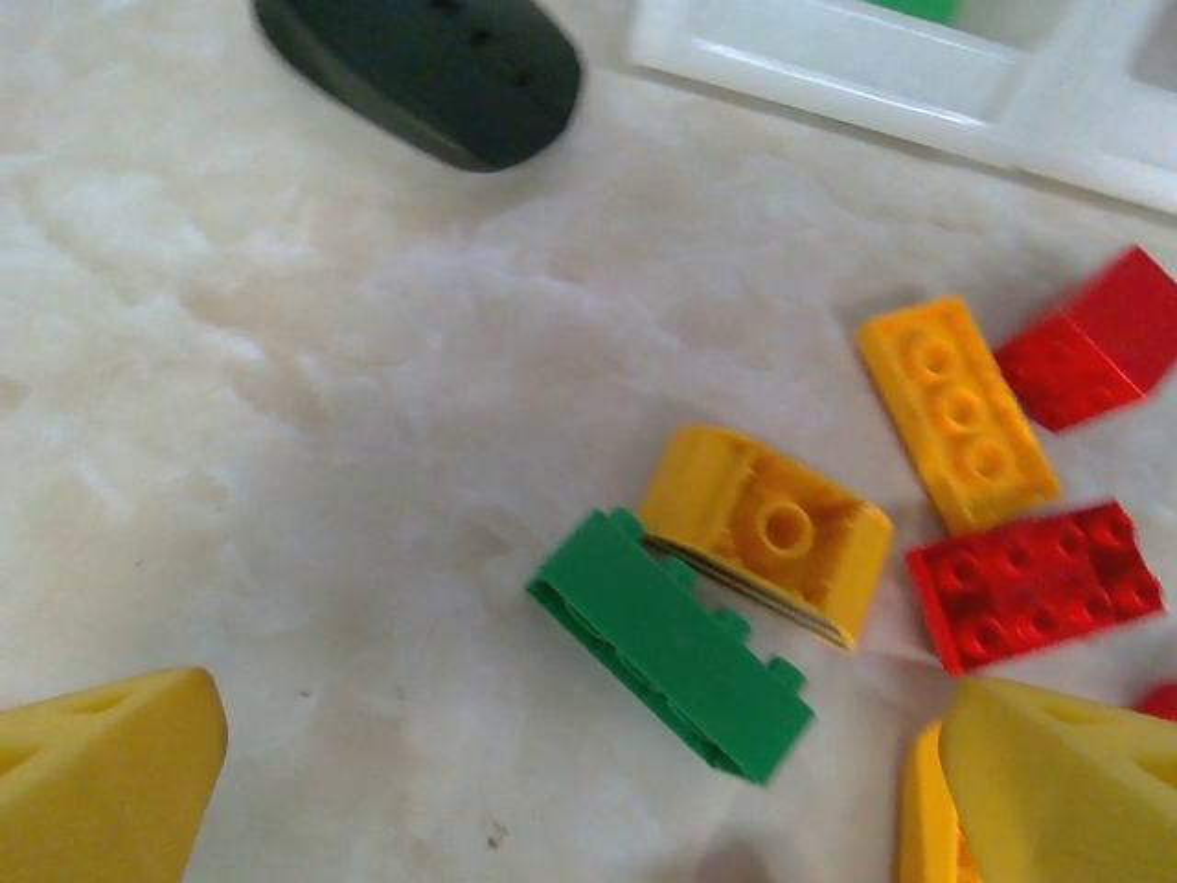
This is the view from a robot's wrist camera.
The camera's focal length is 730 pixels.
Query: Guess how far the green brick at 672,644 is from the lens.
[A] 21.9 cm
[B] 14.9 cm
Result: B
Query: Guess how far the table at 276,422 is from the lens.
[A] 67.1 cm
[B] 34.8 cm
[C] 18.1 cm
[D] 129.3 cm
Result: C
Query: Guess how far the rounded yellow-orange brick at 773,534 is from the lens.
[A] 17.5 cm
[B] 8.0 cm
Result: A
Query: Guess how far the long yellow-orange brick at 957,414 is from the lens.
[A] 20.4 cm
[B] 14.0 cm
Result: A
Query: Guess how far the flat red brick at 1034,585 is from the lens.
[A] 63.4 cm
[B] 33.7 cm
[C] 17.9 cm
Result: C
Query: Guess how far the black mouse is from the lens.
[A] 18.9 cm
[B] 9.2 cm
Result: A
